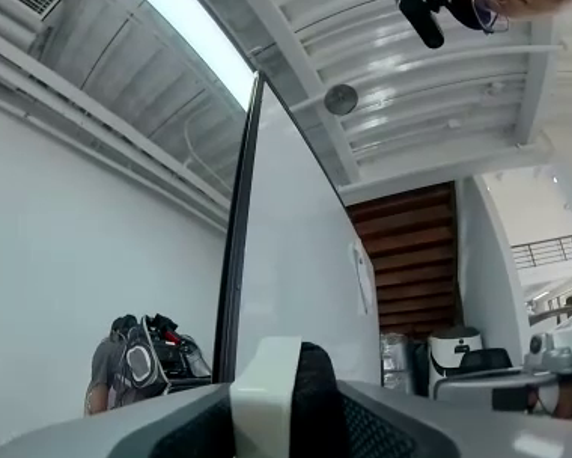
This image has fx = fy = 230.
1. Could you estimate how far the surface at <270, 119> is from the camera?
about 40.5 cm
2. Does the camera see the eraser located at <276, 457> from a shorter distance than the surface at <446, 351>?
yes
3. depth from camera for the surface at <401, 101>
about 152.6 cm
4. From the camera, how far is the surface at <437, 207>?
about 221.5 cm
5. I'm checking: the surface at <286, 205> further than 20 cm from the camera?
yes
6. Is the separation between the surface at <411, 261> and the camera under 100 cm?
no
